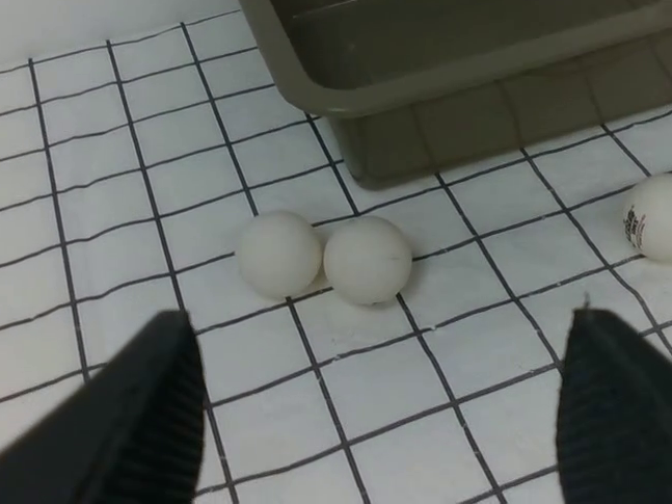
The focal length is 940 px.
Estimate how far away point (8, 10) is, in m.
0.568
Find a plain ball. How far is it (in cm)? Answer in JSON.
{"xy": [368, 250], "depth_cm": 41.8}
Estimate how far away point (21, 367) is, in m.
0.426
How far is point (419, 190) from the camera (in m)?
0.489
